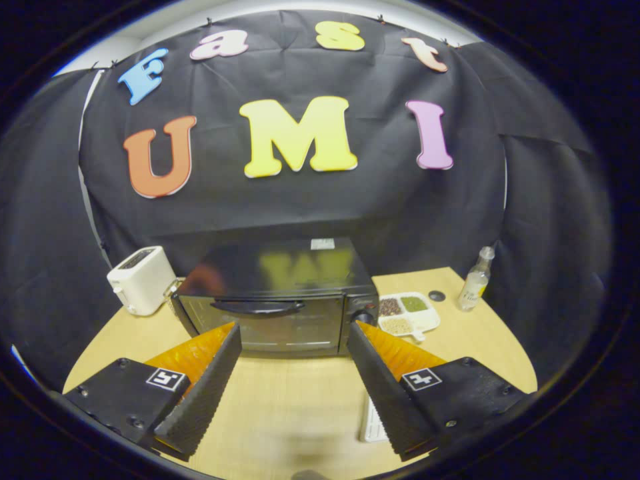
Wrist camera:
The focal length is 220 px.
### For this photo, is the white toaster seen at (x=141, y=280) or the table seen at (x=291, y=400) closer to the camera?
The table

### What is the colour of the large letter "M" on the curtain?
Yellow

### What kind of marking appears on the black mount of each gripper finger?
A square black-and-white fiducial marker

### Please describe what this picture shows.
A fisheye view shows a two-fingered gripper in front of a table holding a toaster, a black oven, a divided tray and a bottle, with large letters on a dark curtain behind.

